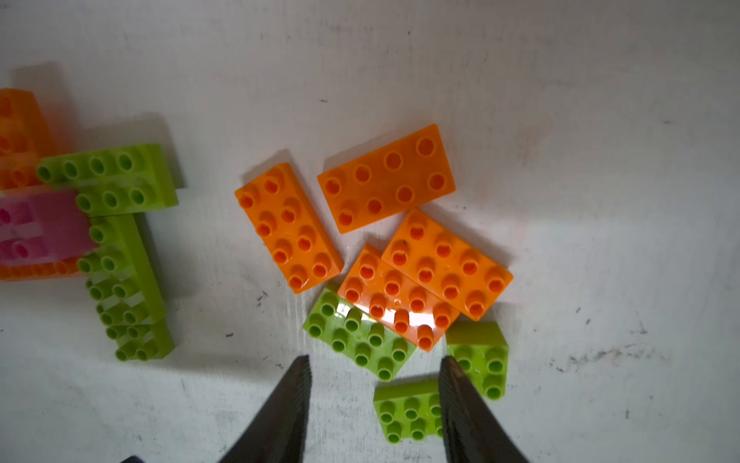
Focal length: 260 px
What's the depth of the orange block located at [394, 179] in this frame? Answer in inches.
5.2 inches.

What's the depth of the orange brick located at [386, 294] in this frame? Answer in inches.
5.9 inches.

What's the depth of the green brick located at [337, 323] in this frame? Answer in inches.
6.2 inches.

To grab the orange block located at [394, 179], do I steer left or right?
Right.

